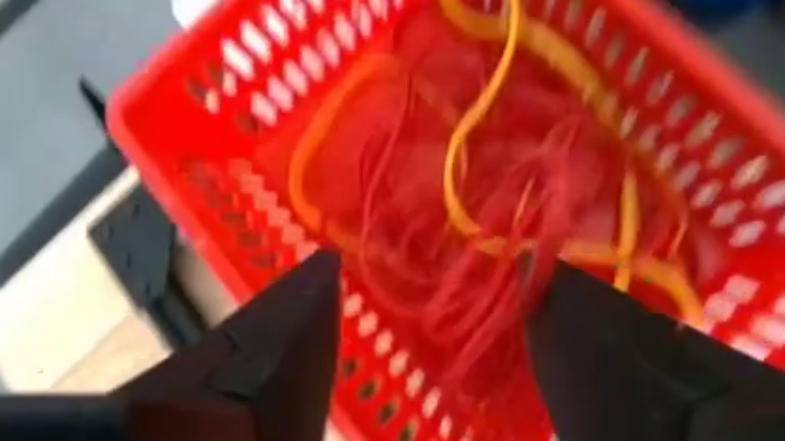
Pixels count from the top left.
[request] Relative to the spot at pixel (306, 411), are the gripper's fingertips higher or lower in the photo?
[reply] higher
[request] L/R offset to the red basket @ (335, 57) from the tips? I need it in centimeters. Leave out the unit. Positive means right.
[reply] -2.4
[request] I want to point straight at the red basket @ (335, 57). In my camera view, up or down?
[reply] up
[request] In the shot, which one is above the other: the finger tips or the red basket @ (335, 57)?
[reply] the red basket @ (335, 57)
